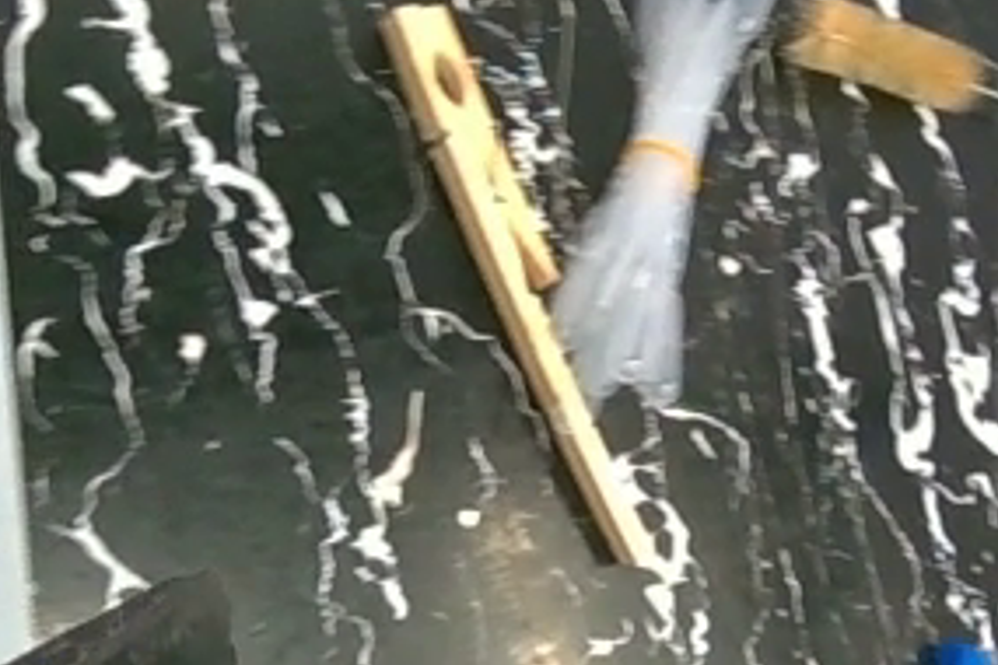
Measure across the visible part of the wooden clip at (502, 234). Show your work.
True size ≈ 17.7 cm
Edges: (409, 10), (641, 565)
Apparent size = √((641 − 409)² + (565 − 10)²) = 602 px
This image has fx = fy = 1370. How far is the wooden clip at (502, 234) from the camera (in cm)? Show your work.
Depth = focal length × true size / apparent size = 1370 × 17.7 / 602 = 40.3 cm
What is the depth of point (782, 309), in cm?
48.0
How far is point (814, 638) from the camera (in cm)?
46.4
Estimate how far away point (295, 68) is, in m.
0.386
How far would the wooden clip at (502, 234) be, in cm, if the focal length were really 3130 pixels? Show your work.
Depth = focal length × true size / apparent size = 3130 × 17.7 / 602 = 92.0 cm
